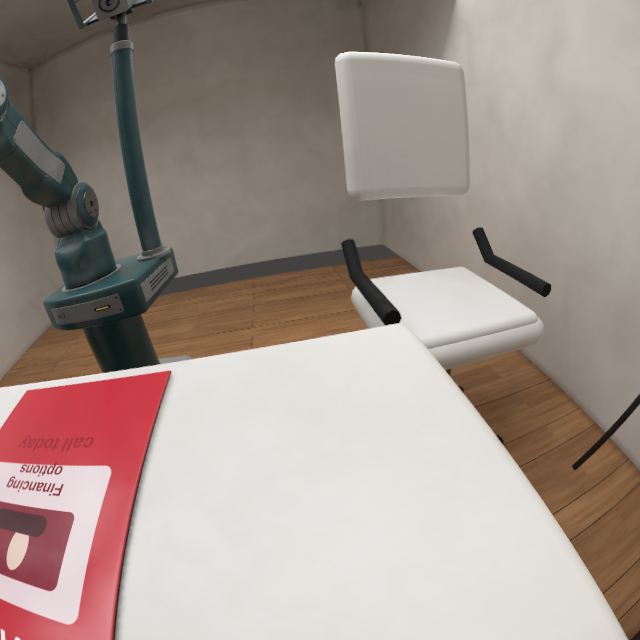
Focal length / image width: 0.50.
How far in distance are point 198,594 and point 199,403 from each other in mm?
163

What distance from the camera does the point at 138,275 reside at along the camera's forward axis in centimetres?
58.2

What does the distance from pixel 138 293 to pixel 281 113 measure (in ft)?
9.578

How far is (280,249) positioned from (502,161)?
2.448 meters

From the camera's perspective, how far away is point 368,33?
2.330 m

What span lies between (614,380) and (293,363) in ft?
4.541

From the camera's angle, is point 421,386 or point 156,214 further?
point 156,214

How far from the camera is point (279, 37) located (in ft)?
7.547

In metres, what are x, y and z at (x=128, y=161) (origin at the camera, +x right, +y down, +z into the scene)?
(-0.437, -0.362, 0.577)

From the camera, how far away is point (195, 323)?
7.333ft

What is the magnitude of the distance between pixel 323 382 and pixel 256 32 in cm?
357.5

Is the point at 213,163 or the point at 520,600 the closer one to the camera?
the point at 520,600

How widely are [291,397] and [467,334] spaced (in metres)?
0.586

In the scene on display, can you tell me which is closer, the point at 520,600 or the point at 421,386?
the point at 520,600

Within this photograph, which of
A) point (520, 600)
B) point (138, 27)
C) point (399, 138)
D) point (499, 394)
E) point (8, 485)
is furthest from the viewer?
point (138, 27)

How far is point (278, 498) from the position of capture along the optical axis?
17.3 centimetres

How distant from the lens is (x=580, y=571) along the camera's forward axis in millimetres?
91

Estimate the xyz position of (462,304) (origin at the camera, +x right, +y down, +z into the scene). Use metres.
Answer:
(0.391, -0.043, 0.818)

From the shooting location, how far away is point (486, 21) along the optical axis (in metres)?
0.993

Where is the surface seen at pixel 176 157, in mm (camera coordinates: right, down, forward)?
(-1444, -1636, 2711)

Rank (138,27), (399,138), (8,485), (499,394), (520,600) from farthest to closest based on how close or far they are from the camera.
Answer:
(138,27), (499,394), (399,138), (8,485), (520,600)

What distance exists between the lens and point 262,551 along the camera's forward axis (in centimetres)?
14.1

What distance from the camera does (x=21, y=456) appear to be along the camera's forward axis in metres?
0.183
